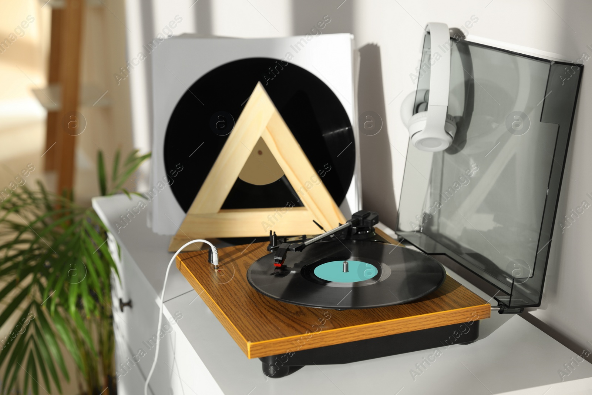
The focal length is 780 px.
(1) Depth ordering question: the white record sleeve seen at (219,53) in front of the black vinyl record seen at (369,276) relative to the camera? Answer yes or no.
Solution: No.
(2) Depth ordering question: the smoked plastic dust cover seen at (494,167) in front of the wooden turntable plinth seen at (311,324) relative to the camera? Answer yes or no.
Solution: No.
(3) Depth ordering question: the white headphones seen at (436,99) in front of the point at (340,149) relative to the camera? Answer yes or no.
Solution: Yes.
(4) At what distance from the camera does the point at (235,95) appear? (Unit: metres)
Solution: I'd say 1.322 metres.
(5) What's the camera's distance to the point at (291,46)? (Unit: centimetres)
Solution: Estimated at 134.5 centimetres.
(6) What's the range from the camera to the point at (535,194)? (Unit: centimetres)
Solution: Close to 107.0 centimetres.
